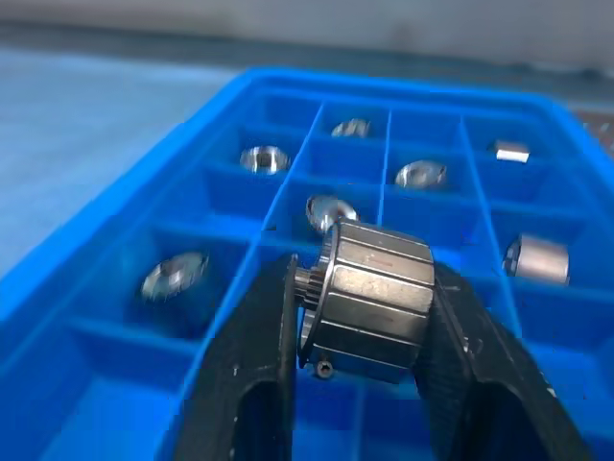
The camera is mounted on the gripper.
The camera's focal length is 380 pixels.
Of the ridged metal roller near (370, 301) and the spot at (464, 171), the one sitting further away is the spot at (464, 171).
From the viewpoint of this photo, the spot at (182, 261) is 6.1 inches away.
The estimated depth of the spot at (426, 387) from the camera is 2.9 inches.
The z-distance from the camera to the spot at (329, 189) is 7.6 inches.
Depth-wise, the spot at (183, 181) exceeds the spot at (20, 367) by 3.1 inches.
